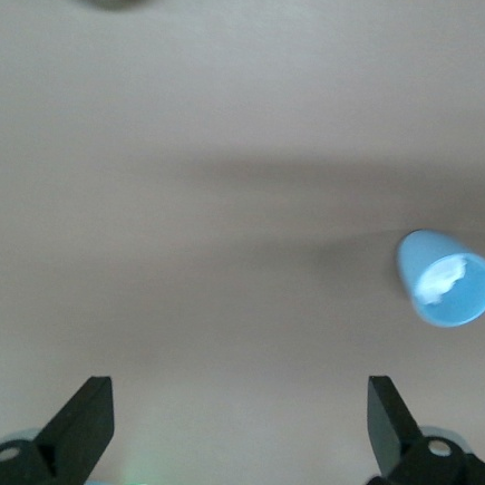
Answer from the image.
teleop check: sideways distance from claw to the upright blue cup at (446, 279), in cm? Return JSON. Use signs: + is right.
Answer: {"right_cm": 21.4}
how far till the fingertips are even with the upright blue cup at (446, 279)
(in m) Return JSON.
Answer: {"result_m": 0.331}
